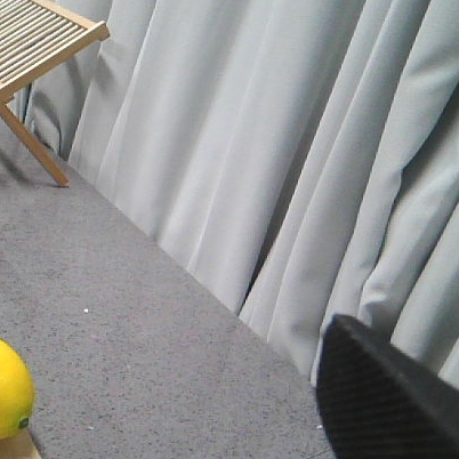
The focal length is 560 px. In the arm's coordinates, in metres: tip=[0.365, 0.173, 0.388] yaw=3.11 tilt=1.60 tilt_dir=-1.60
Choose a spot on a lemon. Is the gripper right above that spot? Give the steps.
Lemon: at (7, 393)
Going straight down, the gripper lands: below the picture
Error right in the picture ≈ -0.047 m
Error up in the picture ≈ 0.217 m
Picture right, in the arm's axes = (cos(yaw), sin(yaw)) = (cos(3.11), sin(3.11)) = (-1.000, 0.032)
Picture up, in the arm's axes = (-sin(yaw), cos(yaw)) = (-0.032, -1.000)
Move = error right × picture right + error up × picture up = -0.047 × (-1.000, 0.032) + 0.217 × (-0.032, -1.000) = (0.040, -0.219) m
Goal = tip + move = (0.365, 0.173) + (0.040, -0.219) = (0.405, -0.046) m
Length of the move = √(0.040² + (-0.219)²) = 0.223 m
Lined up (within 0.02 m)? 0.223 ≥ 0.02, so no
